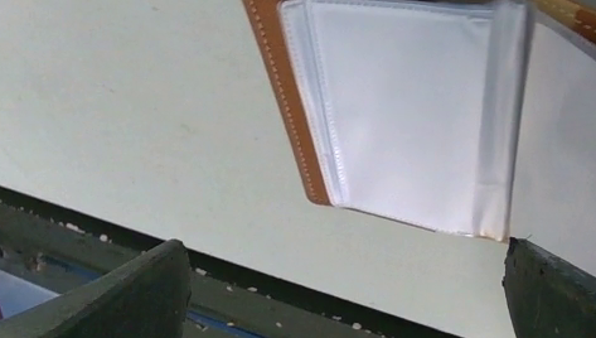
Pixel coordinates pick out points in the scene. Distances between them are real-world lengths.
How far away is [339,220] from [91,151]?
0.475 feet

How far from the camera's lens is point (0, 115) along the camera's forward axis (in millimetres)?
318

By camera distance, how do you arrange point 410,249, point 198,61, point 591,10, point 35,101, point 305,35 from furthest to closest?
1. point 35,101
2. point 410,249
3. point 198,61
4. point 305,35
5. point 591,10

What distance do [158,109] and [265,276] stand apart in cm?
11.8

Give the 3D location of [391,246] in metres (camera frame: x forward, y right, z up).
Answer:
(0.240, 0.042, -0.035)

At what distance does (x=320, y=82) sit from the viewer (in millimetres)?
178

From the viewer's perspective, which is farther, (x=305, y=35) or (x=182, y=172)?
(x=182, y=172)

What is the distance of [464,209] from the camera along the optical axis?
0.192 meters

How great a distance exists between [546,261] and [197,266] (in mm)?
259

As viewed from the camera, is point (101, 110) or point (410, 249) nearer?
point (410, 249)

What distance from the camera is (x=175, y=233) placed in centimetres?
32.3

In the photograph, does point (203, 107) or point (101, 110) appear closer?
point (203, 107)

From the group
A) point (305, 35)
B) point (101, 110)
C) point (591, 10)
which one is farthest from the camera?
point (101, 110)

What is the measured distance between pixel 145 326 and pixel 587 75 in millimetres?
116

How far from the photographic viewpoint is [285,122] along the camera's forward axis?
206 mm

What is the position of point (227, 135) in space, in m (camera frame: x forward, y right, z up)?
(0.238, -0.030, 0.014)

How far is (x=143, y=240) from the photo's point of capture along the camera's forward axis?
1.146 feet

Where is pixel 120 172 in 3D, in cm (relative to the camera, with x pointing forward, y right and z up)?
(30.1, -9.5, -0.2)

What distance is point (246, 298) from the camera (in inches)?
13.22

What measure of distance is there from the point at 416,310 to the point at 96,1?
0.199 meters

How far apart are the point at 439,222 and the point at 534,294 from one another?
3.32 inches

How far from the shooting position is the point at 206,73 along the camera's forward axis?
0.219 metres

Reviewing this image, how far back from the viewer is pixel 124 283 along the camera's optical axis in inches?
4.25
